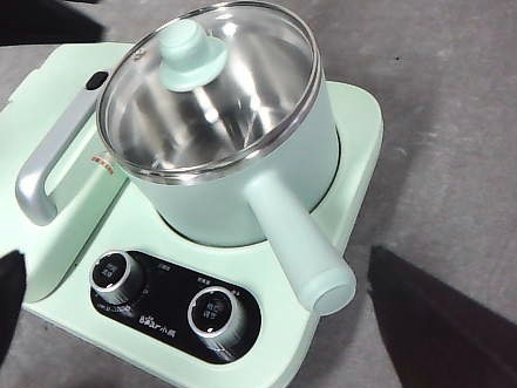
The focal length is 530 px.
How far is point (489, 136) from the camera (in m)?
0.413
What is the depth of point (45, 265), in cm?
39.0
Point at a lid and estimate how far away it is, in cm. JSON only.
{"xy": [209, 93], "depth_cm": 32.9}
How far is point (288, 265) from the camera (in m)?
0.279
